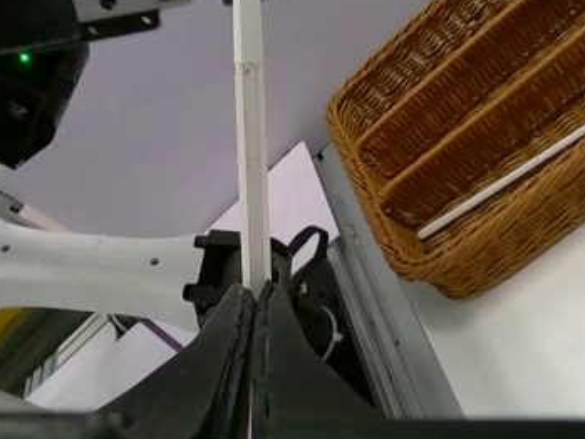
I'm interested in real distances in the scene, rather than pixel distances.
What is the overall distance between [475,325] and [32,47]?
14.97 inches

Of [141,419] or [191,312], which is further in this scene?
[191,312]

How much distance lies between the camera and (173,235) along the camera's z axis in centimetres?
87.1

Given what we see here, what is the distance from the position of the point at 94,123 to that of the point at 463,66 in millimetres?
419

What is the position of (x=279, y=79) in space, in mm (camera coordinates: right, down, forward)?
(-16, -162, 764)

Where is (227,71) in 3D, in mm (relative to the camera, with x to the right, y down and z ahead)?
(-75, -169, 750)

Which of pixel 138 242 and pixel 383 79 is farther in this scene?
pixel 383 79

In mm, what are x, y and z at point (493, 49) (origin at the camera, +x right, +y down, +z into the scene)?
(176, -149, 577)

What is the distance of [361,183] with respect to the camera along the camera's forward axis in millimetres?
579

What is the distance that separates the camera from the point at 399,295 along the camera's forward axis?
22.45 inches

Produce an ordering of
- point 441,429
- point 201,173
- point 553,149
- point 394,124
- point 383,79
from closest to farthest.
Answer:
point 441,429, point 553,149, point 394,124, point 383,79, point 201,173

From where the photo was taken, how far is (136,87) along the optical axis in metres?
0.74

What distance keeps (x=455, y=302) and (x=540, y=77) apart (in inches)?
7.28

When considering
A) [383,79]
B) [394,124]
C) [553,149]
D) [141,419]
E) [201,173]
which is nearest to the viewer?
[141,419]

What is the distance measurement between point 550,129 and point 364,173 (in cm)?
15.8

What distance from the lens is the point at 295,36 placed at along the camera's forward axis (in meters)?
0.74

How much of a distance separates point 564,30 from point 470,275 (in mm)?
250

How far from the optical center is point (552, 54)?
1.621ft

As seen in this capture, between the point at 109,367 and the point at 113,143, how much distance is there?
304 millimetres

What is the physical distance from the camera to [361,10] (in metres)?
0.73

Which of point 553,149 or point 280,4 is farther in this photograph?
point 280,4

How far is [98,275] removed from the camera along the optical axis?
1.663 feet

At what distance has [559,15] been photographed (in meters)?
0.57
